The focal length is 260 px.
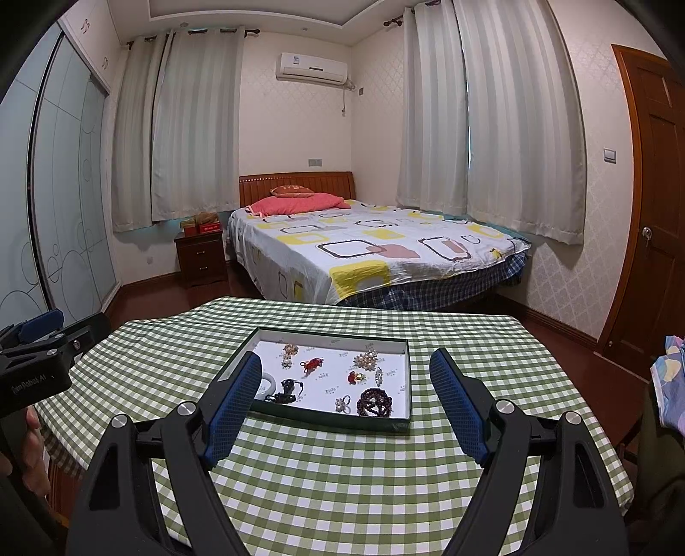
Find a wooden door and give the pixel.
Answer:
(655, 205)

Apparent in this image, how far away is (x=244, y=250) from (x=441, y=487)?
6.199 feet

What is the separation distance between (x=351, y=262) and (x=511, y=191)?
128.7 centimetres

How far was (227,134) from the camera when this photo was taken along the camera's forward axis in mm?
2049

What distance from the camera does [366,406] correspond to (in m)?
0.383

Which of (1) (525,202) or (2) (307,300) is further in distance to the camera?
(1) (525,202)

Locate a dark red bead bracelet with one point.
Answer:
[375, 402]

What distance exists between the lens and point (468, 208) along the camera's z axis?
70.68 inches

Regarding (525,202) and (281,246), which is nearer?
(281,246)

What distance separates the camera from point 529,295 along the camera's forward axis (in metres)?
1.516

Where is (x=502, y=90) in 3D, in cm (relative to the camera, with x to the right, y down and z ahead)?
(106.2, -133.3, 116.0)

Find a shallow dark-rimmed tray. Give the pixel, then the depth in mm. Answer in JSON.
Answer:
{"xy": [331, 363], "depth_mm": 499}

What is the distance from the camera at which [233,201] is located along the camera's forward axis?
2.323 metres

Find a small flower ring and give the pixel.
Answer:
(343, 404)

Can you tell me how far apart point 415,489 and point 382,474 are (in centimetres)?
5.0

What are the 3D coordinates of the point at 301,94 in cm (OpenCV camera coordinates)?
(-51.3, -218.6, 238.1)

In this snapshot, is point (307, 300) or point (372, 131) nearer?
point (307, 300)

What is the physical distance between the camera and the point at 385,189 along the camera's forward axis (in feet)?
8.623

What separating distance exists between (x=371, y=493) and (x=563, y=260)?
5.688ft

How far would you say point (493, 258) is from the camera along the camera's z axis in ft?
4.077

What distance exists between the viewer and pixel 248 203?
2456 mm
